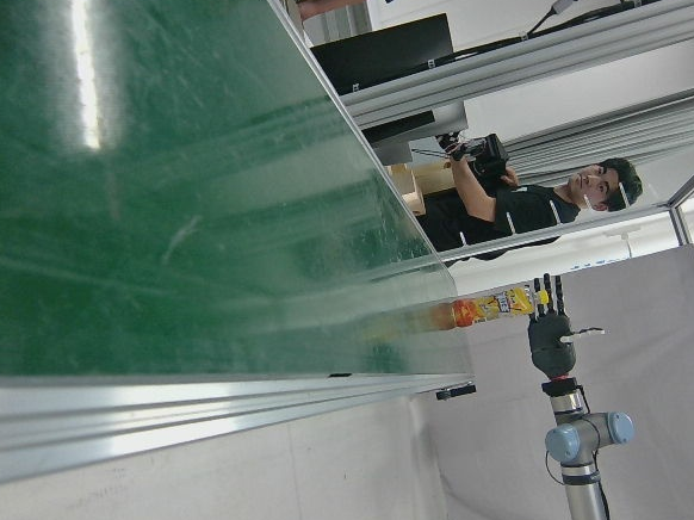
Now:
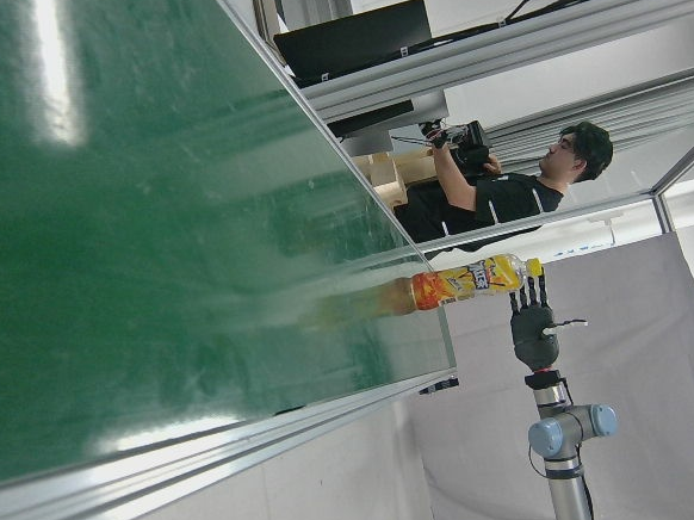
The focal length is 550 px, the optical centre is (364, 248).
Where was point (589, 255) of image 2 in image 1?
[607, 266]
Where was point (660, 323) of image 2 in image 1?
[676, 334]
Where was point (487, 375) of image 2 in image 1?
[503, 383]
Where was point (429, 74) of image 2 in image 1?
[454, 85]
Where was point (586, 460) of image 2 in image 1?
[602, 469]
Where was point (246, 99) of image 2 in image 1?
[300, 102]
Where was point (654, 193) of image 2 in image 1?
[670, 206]
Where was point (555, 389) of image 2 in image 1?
[571, 396]
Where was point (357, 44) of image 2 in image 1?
[381, 58]
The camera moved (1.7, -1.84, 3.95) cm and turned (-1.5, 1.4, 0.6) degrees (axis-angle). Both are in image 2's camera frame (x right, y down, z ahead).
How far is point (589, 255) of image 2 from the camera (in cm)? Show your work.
In image 1: (607, 266)
Lens distortion: small
With the camera's turn undone = (607, 266) rotated by (1.5, -1.4, -0.6) degrees = (591, 249)
Disparity in y = 249 − 255 = -6 px, too small to triangulate
Depth ≈ 174.1 cm
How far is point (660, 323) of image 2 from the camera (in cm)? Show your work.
In image 1: (676, 334)
Lens distortion: small
With the camera's turn undone = (676, 334) rotated by (1.5, -1.4, -0.6) degrees = (658, 315)
Disparity in y = 315 − 323 = -8 px, too small to triangulate
Depth ≈ 165.0 cm
